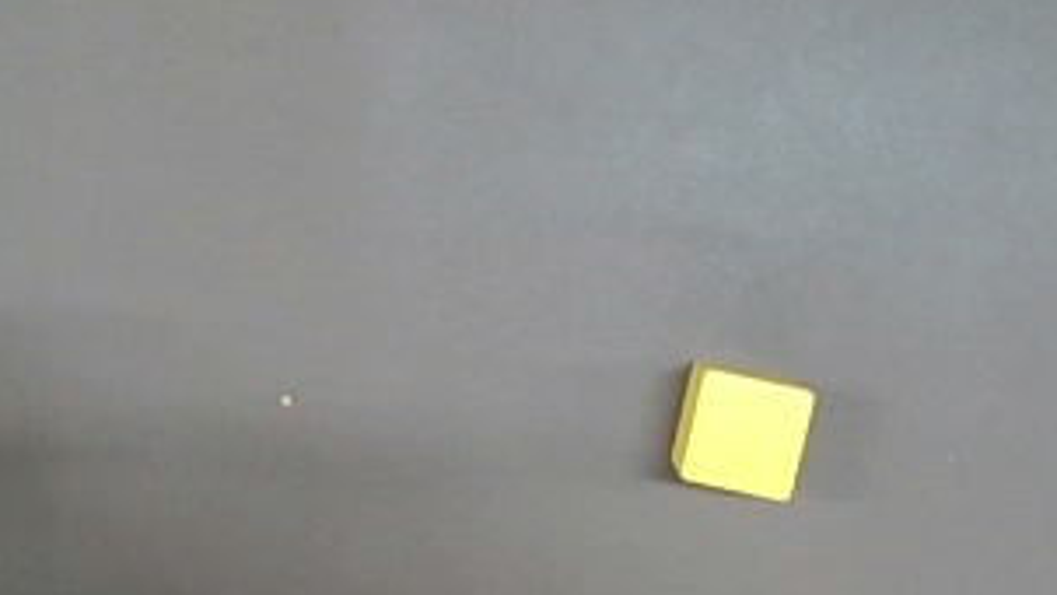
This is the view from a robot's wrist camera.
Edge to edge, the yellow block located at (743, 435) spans 5.5 centimetres.
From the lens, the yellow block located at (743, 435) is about 58.9 centimetres away.
